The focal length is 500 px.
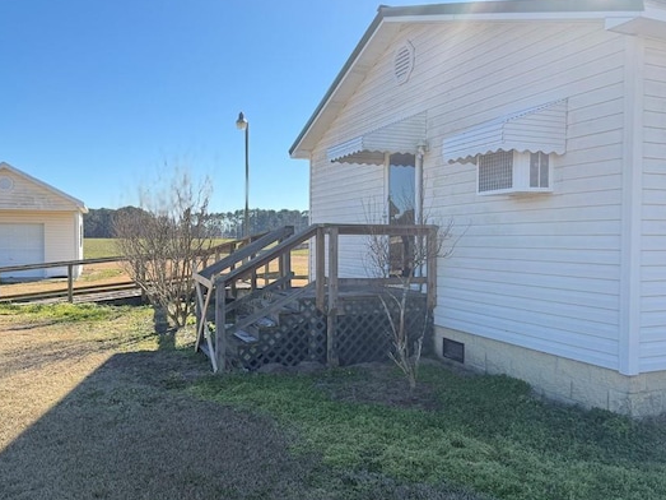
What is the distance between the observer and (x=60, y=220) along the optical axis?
743 inches

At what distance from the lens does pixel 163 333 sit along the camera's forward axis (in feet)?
28.3

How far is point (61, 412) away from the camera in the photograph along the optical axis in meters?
4.45

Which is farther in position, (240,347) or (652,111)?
(240,347)

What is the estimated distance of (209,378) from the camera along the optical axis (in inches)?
219

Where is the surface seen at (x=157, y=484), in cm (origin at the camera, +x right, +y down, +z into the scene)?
(-109, 145, 303)

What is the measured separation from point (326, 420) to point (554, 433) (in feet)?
5.97

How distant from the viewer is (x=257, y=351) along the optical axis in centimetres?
598

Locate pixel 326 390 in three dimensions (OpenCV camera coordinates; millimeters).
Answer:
(-68, 1458, 5106)

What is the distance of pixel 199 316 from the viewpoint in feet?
23.6

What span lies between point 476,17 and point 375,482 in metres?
4.85

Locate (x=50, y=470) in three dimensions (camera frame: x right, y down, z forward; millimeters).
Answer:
(-1898, 1476, 3264)

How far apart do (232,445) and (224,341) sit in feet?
7.27

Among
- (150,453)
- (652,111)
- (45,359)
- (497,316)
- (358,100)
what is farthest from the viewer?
(358,100)

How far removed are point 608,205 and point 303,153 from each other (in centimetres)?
756

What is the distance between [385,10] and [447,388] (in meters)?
5.10

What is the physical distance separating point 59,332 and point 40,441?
5.53 m

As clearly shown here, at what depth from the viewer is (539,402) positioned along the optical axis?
4631mm

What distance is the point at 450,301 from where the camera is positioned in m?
6.32

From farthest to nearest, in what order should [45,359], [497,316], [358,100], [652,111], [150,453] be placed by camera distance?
[358,100] > [45,359] > [497,316] > [652,111] > [150,453]

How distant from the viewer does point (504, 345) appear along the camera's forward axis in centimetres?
544

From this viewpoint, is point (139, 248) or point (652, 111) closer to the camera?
point (652, 111)

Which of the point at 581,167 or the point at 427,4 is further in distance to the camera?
the point at 427,4
